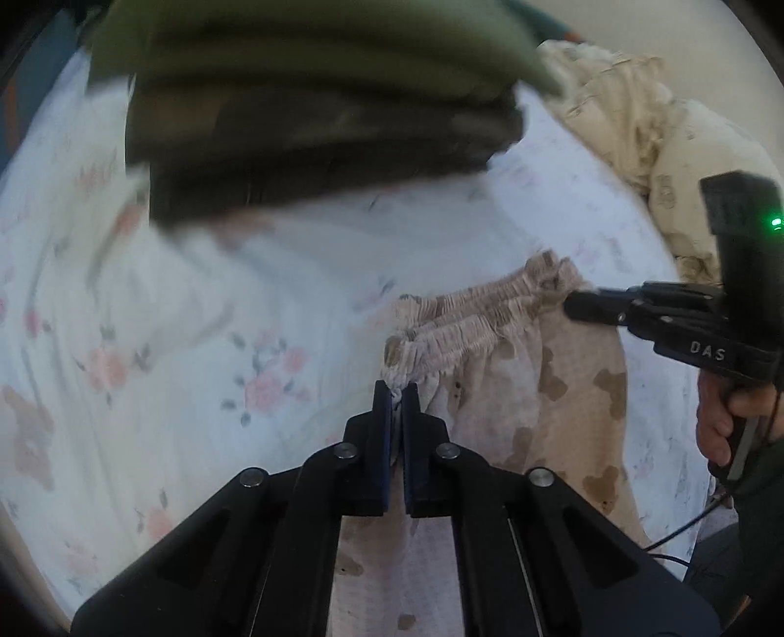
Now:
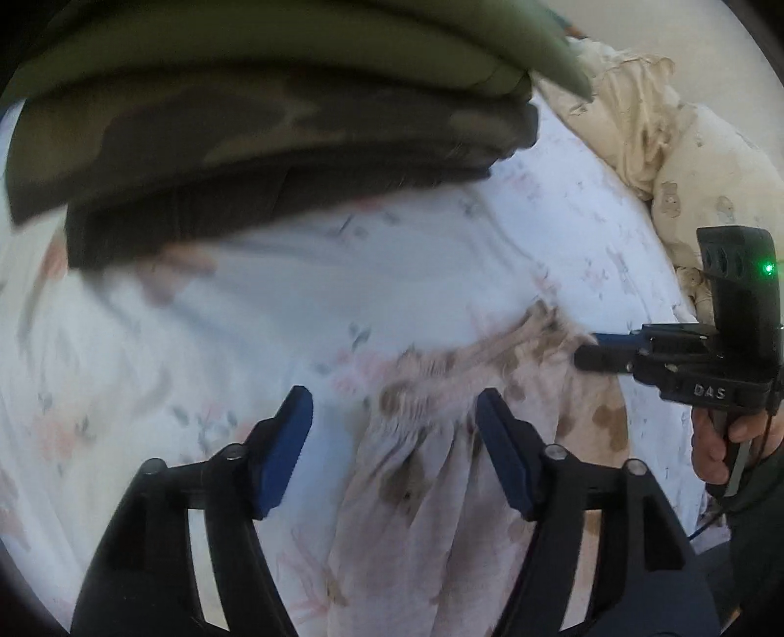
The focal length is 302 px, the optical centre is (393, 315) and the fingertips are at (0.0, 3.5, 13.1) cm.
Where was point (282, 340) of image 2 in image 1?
[326, 284]
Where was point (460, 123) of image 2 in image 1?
[459, 124]
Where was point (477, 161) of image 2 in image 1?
[476, 154]
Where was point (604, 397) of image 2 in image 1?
[606, 360]
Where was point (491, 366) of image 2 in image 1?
[483, 319]
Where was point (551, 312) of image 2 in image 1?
[553, 267]
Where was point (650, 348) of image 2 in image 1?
[647, 301]
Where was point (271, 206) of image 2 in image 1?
[320, 184]
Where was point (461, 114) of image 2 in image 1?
[460, 117]
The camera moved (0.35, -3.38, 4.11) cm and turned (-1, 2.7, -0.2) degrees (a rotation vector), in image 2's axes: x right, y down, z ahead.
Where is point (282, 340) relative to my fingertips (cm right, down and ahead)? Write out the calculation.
In image 1: (326, 284)
Lens distortion: small
Corrected for the turn = (326, 284) rotated by (1, -2.7, 0.2) degrees = (311, 278)
Shift in y = 278 - 340 = -62 px
Pixels from centre = 278 - 315 = -37 px
Depth = (focal length · move down - pixels from centre · move ahead) / shift = (302 · (-3.38) - (-37) · 4.11) / (-62) = (-1020.76 - (-152.07)) / (-62) = -868.69 / (-62) = 14.0 cm
Right of the camera ≈ -5.4 cm
Down from the camera ≈ 1.2 cm
Offset = (right, down, depth) - fingertips = (-5.4, 1.2, 14.0) - (0.0, 3.5, 13.1) = (-5.4, -2.3, 0.9) cm
Between the fingers? no
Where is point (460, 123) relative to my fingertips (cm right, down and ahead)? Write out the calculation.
In image 1: (459, 124)
Lens distortion: too large to triangulate
Depth ≈ 11.8 cm
Right of the camera ≈ 3.2 cm
Down from the camera ≈ -9.0 cm
Offset = (right, down, depth) - fingertips = (3.2, -9.0, 11.8) - (0.0, 3.5, 13.1) = (3.2, -12.5, -1.3) cm
Between the fingers? no
